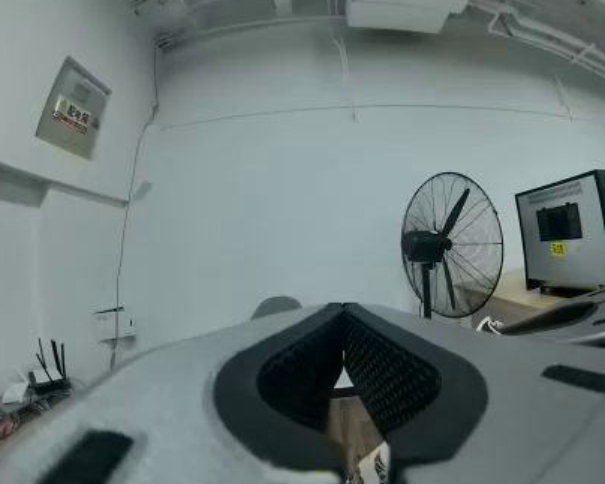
the spot at (463, 108) distance from viewpoint: 1.45 m
the spot at (157, 42) distance from viewpoint: 1.55 m
the spot at (201, 242) distance to camera: 1.68 m
camera-to-spot at (134, 150) distance: 1.60 m
camera range to the spot at (249, 17): 1.54 m
depth of the spot at (535, 219): 0.69 m
range to the spot at (517, 108): 1.37 m
est. distance the spot at (249, 17) to the spot at (201, 242): 2.15 m
